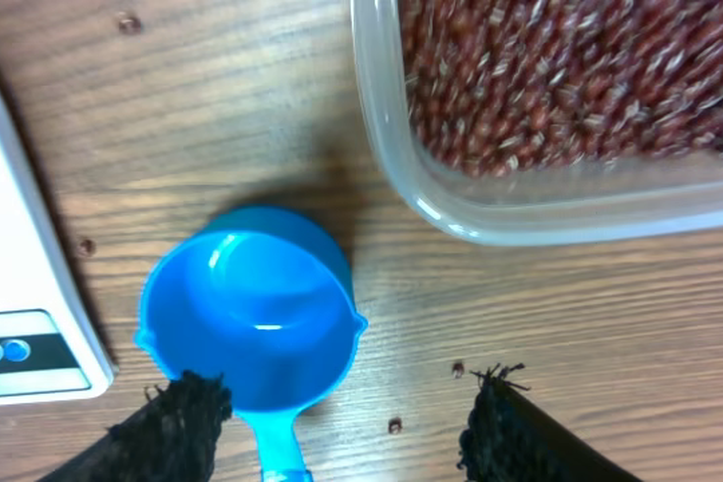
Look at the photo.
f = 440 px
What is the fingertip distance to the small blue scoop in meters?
0.134 metres
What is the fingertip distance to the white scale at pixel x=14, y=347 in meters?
0.205 metres
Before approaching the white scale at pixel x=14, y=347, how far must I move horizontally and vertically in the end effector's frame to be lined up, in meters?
left by 0.167 metres / down by 0.066 metres
